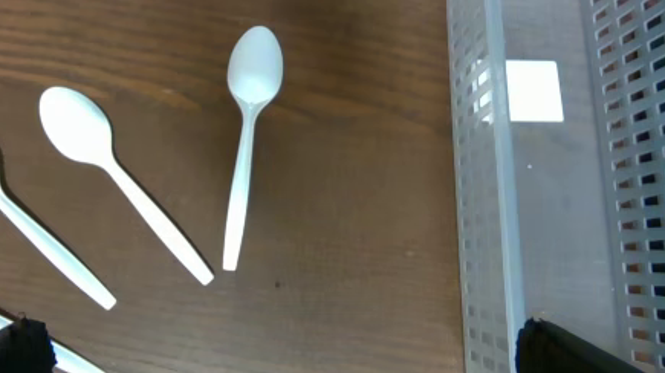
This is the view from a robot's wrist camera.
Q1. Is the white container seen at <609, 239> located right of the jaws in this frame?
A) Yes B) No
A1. A

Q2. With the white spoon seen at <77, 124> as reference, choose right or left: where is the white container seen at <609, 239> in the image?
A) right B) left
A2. A

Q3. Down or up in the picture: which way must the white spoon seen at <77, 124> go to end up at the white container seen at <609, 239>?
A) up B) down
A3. B

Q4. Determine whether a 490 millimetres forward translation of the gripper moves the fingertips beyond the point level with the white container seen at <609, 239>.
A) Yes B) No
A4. A

